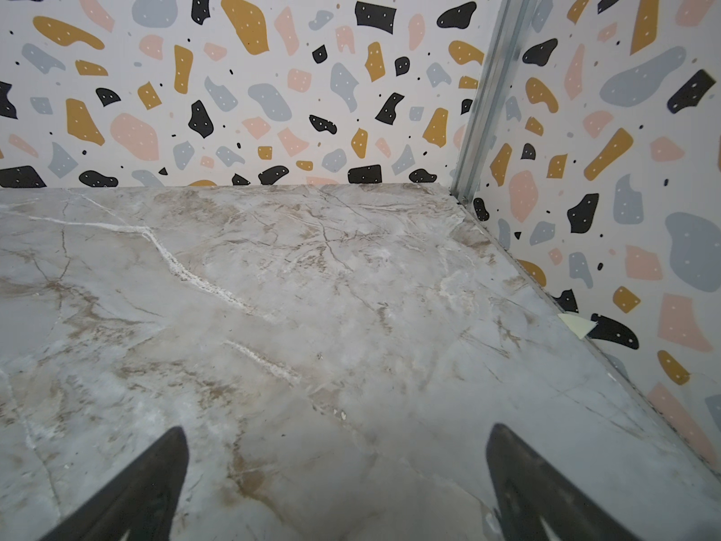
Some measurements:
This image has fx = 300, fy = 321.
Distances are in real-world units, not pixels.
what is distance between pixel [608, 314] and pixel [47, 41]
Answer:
About 0.675 metres.
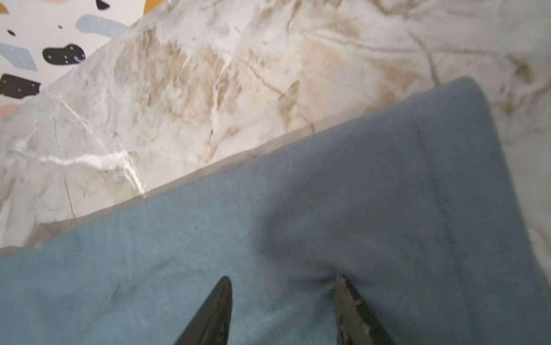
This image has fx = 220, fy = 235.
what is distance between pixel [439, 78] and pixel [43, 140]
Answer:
About 0.347 metres.
